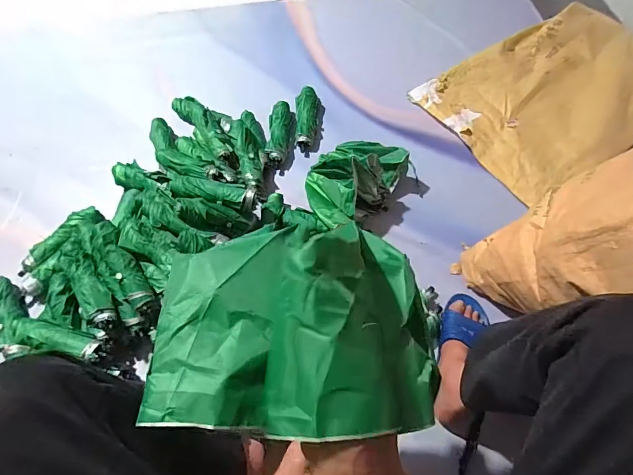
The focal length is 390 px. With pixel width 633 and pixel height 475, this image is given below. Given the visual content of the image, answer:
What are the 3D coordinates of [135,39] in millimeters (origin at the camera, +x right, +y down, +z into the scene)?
(-668, -727, 1427)

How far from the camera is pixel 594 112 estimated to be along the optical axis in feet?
3.604

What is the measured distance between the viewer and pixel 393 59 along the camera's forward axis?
1540 mm

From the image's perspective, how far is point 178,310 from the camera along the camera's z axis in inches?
13.63

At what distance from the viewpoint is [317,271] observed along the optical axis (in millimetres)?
281

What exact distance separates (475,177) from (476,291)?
1.068ft

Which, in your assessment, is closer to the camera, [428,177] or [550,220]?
[550,220]

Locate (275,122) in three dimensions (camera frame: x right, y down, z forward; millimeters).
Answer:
(-115, -322, 1085)

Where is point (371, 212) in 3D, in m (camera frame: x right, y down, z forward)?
(0.144, -0.067, 1.018)

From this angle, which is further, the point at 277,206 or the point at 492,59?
the point at 492,59

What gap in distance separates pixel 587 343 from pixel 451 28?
1.412 meters

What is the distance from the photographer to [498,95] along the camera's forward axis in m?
1.171

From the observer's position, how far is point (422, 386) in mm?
323

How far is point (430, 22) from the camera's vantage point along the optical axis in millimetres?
1450

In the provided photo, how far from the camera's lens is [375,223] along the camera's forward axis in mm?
1007

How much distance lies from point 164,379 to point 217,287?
0.085 meters

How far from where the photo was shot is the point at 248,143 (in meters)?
1.024

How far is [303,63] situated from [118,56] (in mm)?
716

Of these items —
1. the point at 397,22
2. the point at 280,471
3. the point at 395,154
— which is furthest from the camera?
the point at 397,22

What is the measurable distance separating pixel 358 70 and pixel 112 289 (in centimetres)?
123.5

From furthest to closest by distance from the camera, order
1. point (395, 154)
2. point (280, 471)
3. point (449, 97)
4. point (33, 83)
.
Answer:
point (33, 83)
point (449, 97)
point (395, 154)
point (280, 471)

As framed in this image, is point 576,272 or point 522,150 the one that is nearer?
point 576,272

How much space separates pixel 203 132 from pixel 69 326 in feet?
1.861
